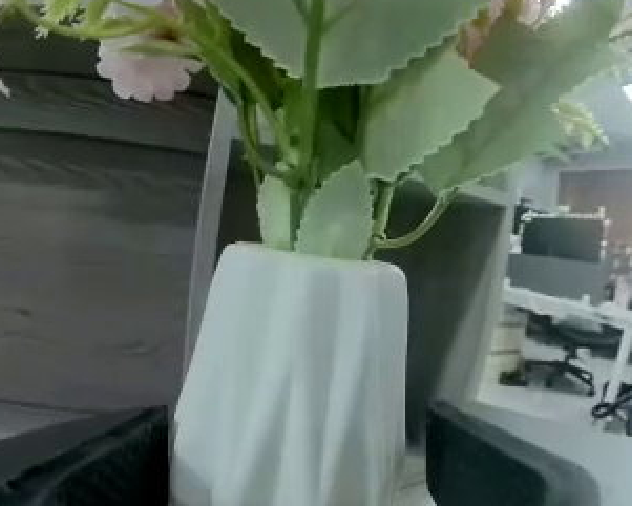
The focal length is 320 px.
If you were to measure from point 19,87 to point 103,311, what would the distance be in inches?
9.21

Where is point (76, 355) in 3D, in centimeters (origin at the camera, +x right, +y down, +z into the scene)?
(-23.7, 10.4, 25.9)

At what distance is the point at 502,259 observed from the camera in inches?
10.97

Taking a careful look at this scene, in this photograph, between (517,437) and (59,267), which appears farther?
(59,267)

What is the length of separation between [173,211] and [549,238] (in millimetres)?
2542

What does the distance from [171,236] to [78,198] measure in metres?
0.096

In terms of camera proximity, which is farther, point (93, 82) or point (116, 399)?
point (116, 399)

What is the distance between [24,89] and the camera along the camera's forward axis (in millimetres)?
208

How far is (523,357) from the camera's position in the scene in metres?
2.751

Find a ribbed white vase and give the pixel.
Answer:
[290,452]

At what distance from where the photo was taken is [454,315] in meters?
0.317

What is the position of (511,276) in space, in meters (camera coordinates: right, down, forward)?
(1.530, 0.178, 2.291)

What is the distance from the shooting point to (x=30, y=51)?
0.654 ft

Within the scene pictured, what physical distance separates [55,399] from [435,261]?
0.437 metres

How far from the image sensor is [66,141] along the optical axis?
0.236 metres

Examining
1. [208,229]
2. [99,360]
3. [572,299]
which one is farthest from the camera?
[572,299]

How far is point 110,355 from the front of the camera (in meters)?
0.273

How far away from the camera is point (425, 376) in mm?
339
